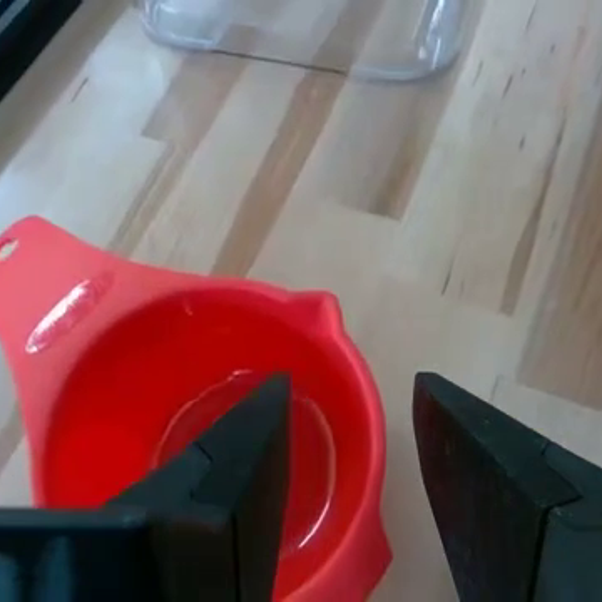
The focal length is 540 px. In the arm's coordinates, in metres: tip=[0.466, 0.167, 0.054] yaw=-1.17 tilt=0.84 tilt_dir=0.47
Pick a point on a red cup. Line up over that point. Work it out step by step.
Red cup: pixel (141, 343)
Spot straight below the gripper: (360, 414)
Offset right in the image ≈ -0.055 m
Offset up in the image ≈ 0.022 m
Image right, in the arm's axes = (cos(yaw), sin(yaw)) = (cos(-1.17), sin(-1.17)) = (0.390, -0.921)
Image up, in the arm's axes = (-sin(yaw), cos(yaw)) = (0.921, 0.390)
Move = offset right × image right + offset up × image up = -0.055 × (0.390, -0.921) + 0.022 × (0.921, 0.390) = (-0.001, 0.059) m
New position = tip + move = (0.466, 0.167) + (-0.001, 0.059) = (0.465, 0.226) m
Length of the move = √((-0.001)² + 0.059²) = 0.059 m
Already lined up (within 0.02 m)? 0.059 ≥ 0.02, so no
